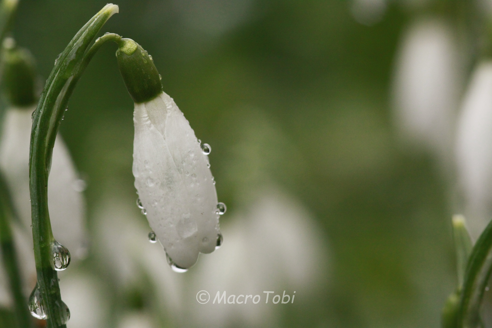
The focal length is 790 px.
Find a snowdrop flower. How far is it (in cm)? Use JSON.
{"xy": [169, 165], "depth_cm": 9.5}
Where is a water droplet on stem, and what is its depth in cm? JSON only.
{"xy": [59, 256], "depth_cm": 8.6}
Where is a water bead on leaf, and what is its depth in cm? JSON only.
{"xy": [36, 304], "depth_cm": 8.6}
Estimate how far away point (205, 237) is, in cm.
9.6
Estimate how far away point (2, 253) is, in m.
0.104
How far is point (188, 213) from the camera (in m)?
0.095
